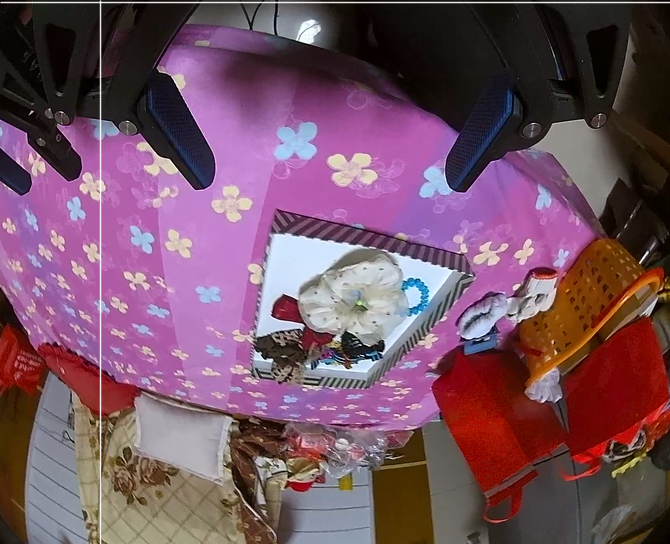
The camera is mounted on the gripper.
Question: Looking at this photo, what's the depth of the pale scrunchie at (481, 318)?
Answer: ~36.5 cm

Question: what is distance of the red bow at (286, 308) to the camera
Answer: ~34.4 cm

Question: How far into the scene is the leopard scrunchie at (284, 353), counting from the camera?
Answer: ~41.2 cm

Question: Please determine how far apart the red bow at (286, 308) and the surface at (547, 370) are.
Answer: ~42.4 cm

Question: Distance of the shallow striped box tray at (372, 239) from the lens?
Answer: ~26.8 cm

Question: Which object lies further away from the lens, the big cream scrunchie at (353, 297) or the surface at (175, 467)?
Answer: The surface at (175, 467)

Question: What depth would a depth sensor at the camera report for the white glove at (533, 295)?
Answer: ~33.7 cm

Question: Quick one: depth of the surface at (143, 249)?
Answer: ~28.5 cm

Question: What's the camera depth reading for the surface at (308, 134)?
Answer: ~20.8 cm

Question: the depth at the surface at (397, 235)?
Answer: ~28.5 cm

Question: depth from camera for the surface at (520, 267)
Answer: ~32.7 cm

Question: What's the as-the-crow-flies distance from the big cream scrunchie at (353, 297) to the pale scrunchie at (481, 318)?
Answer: ~20.8 cm

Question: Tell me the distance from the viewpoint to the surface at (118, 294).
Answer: ~34.5 cm

